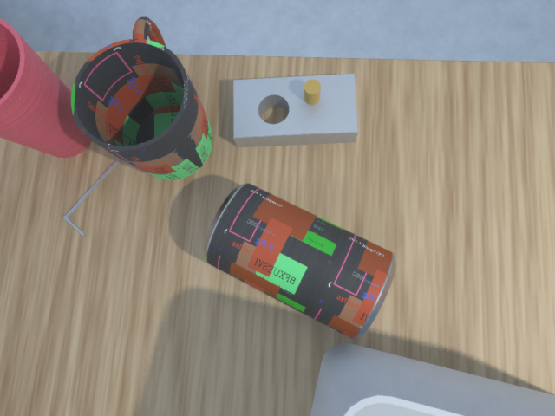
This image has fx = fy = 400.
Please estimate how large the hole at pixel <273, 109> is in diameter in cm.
2.5 centimetres
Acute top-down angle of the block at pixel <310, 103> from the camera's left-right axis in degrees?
1°
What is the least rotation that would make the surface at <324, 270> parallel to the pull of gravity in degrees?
88°
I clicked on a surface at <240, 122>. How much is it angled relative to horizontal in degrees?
0°
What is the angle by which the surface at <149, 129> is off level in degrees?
0°
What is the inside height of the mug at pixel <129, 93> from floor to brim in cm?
8.5 centimetres
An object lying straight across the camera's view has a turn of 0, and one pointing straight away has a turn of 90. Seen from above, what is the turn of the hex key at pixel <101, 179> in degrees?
50°
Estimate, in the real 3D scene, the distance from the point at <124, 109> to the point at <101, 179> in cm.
6.5 centimetres
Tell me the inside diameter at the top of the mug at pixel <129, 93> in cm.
7.2 centimetres
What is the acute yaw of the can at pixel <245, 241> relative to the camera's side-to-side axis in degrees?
27°
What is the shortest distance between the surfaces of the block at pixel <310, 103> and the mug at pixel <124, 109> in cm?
2.0 centimetres
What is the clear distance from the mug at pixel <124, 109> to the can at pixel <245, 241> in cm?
4.5 centimetres
